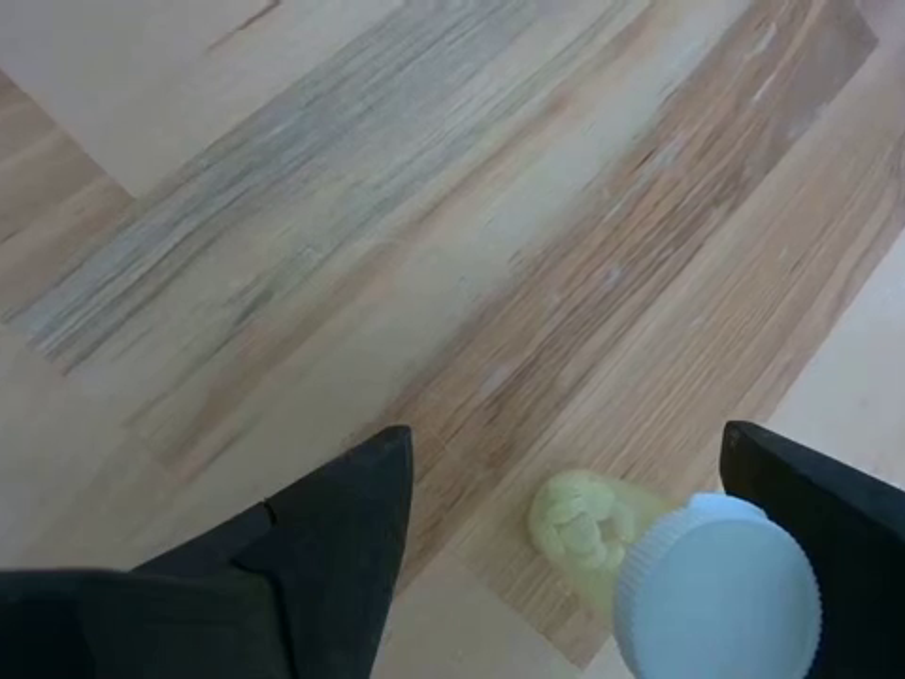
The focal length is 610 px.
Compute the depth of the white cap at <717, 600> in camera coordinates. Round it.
7 cm
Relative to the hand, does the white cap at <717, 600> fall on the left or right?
right
